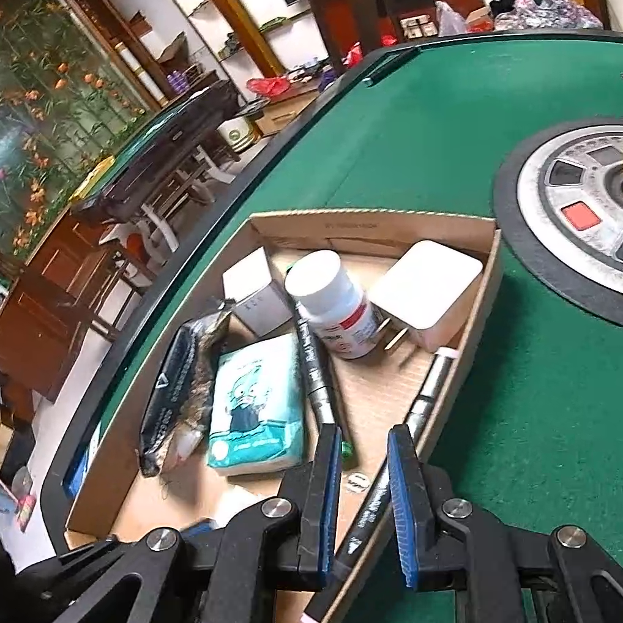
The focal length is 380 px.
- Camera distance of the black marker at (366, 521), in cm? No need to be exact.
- It's 14 centimetres away.
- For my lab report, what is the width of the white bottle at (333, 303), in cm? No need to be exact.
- Roughly 3 centimetres.
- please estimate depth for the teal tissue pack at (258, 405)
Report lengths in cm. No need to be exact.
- It's 19 centimetres away.
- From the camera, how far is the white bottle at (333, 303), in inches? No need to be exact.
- The camera is 7 inches from the white bottle at (333, 303).
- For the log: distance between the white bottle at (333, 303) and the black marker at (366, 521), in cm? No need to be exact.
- I'd say 10 centimetres.
